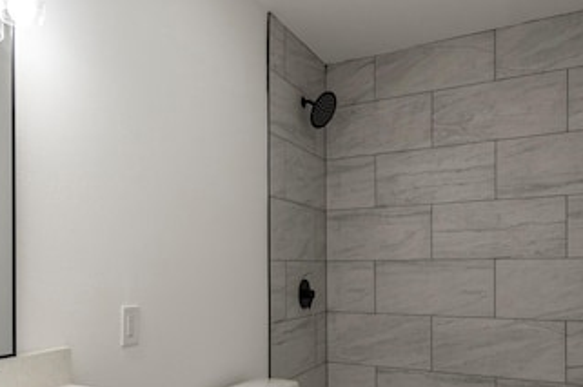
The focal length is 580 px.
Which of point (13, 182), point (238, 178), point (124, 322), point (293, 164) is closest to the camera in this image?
point (13, 182)

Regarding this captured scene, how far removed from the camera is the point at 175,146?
206 centimetres

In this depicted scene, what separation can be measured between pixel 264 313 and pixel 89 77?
4.43 ft

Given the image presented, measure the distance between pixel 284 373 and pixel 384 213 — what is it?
105 cm

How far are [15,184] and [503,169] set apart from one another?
2.36 m

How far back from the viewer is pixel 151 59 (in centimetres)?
197

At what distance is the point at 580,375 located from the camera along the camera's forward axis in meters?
2.79

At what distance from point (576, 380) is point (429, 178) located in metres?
1.16

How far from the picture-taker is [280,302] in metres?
2.74

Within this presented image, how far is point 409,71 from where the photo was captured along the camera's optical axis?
10.8 ft

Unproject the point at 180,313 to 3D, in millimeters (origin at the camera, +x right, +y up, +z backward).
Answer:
(-394, -426, -2004)

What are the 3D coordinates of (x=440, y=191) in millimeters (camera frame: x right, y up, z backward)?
(742, -5, -3141)

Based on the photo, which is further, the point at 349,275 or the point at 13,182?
the point at 349,275

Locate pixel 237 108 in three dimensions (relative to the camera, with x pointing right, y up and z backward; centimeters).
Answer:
(-24, 35, -249)

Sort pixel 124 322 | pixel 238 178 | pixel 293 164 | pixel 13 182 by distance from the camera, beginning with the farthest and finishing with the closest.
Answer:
pixel 293 164, pixel 238 178, pixel 124 322, pixel 13 182

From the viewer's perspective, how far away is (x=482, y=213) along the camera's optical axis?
120 inches

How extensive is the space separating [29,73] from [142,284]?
2.37 feet

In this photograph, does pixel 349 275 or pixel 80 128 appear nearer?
pixel 80 128

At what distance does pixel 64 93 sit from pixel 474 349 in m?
2.32

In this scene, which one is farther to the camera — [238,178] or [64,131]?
[238,178]

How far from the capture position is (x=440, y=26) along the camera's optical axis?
3.07 meters

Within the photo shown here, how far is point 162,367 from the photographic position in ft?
6.14

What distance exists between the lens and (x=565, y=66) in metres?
2.99
